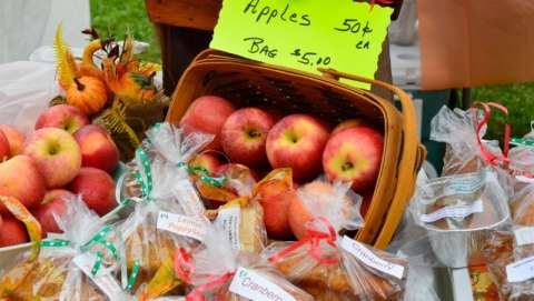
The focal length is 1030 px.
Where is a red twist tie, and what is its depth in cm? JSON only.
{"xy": [313, 243], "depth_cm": 109.7}
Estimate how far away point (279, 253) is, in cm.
110.7
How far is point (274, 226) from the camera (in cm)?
119.6
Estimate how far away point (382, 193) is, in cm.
114.7
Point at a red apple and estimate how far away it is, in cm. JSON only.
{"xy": [297, 146], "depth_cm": 123.9}
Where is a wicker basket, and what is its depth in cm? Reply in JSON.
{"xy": [325, 108], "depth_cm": 129.6}
